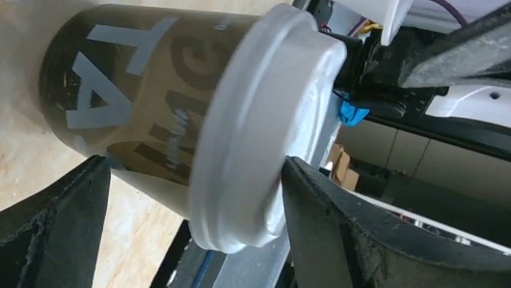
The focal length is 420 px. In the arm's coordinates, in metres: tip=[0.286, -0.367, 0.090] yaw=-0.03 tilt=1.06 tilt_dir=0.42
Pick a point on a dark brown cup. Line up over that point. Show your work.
Dark brown cup: at (116, 89)
Where the gripper would land: (50, 116)
Offset right in the picture ~ -0.010 m (measured parallel to the ground, though from here the point appears right of the landing spot)
Offset up in the picture ~ 0.028 m
Picture right, in the arm's axes = (cos(yaw), sin(yaw)) = (cos(-0.03), sin(-0.03)) = (1.000, -0.030)
Picture up, in the arm's axes = (-sin(yaw), cos(yaw)) = (0.030, 1.000)
Move = offset right * picture right + offset up * picture up = -0.010 * (1.000, -0.030) + 0.028 * (0.030, 1.000) = (-0.009, 0.028) m
New position = tip + move = (0.286, -0.367) + (-0.009, 0.028) = (0.277, -0.339) m
Distance to move = sqrt((-0.009)**2 + 0.028**2) = 0.029 m
Lined up before the move (within 0.02 m)? 0.029 >= 0.02, so no
